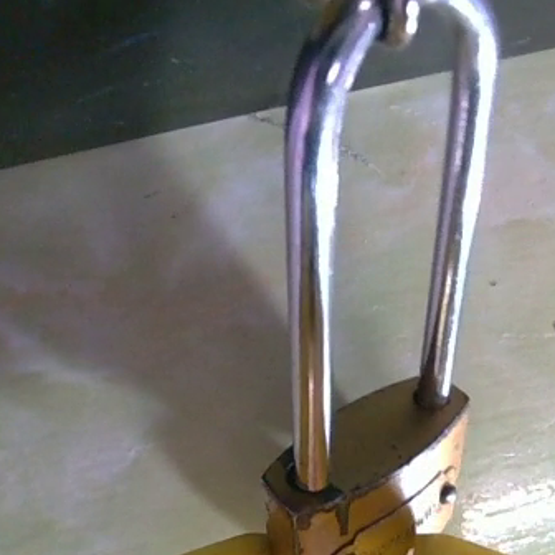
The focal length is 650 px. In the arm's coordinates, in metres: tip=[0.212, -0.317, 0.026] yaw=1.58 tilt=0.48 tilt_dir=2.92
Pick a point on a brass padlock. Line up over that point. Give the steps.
Brass padlock: pixel (365, 479)
Where the gripper would land: (342, 526)
Offset right in the image ≈ 0.001 m
Offset up in the image ≈ 0.010 m
Image right, in the arm's axes = (cos(yaw), sin(yaw)) = (cos(1.58), sin(1.58)) = (-0.009, 1.000)
Image up, in the arm's axes = (-sin(yaw), cos(yaw)) = (-1.000, -0.009)
Move = offset right · image right + offset up · image up = 0.001 · (-0.009, 1.000) + 0.010 · (-1.000, -0.009) = (-0.010, 0.001) m
New position = tip + move = (0.212, -0.317) + (-0.010, 0.001) = (0.202, -0.316) m
Length of the move = √((-0.010)² + 0.001²) = 0.010 m
Lined up before the move (within 0.02 m)? 0.010 < 0.02, so yes
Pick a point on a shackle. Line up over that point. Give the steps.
Shackle: pixel (355, 17)
Where the gripper would land: (342, 526)
Offset right in the image ≈ -0.004 m
Offset up in the image ≈ 0.057 m
Image right, in the arm's axes = (cos(yaw), sin(yaw)) = (cos(1.58), sin(1.58)) = (-0.009, 1.000)
Image up, in the arm's axes = (-sin(yaw), cos(yaw)) = (-1.000, -0.009)
Move = offset right · image right + offset up · image up = -0.004 · (-0.009, 1.000) + 0.057 · (-1.000, -0.009) = (-0.057, -0.005) m
New position = tip + move = (0.212, -0.317) + (-0.057, -0.005) = (0.155, -0.322) m
Length of the move = √((-0.057)² + (-0.005)²) = 0.057 m
Lined up before the move (within 0.02 m)? 0.057 ≥ 0.02, so no
